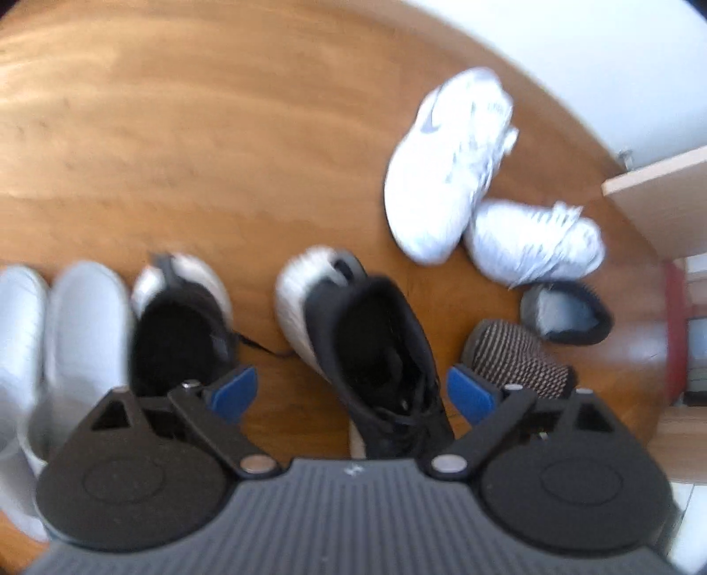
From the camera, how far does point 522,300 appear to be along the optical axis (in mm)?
392

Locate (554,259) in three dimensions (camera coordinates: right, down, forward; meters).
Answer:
(0.234, -0.035, 0.332)

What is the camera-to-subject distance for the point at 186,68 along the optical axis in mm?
242

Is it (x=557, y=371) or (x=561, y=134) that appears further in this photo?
(x=561, y=134)

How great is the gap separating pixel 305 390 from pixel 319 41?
1.277 feet

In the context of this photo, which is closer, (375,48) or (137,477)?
(137,477)

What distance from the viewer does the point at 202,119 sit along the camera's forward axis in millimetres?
248

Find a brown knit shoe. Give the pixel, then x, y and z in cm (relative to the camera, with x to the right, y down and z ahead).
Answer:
[517, 354], at (16.4, 6.5, 29.8)

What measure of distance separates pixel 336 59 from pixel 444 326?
0.333 metres

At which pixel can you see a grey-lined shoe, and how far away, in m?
[565, 312], 0.384 m

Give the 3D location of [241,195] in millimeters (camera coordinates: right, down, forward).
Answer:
(-97, -80, 259)

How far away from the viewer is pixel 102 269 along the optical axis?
18.9 cm

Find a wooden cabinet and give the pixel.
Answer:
(663,199)

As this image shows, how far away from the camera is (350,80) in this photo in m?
0.321

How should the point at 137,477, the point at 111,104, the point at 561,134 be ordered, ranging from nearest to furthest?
the point at 137,477 < the point at 111,104 < the point at 561,134

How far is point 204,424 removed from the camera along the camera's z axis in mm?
72

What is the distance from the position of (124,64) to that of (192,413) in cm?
35.7

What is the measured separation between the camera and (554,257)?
0.331 m

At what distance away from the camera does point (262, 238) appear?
0.263 metres

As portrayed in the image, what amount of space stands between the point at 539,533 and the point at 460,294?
32.6 cm
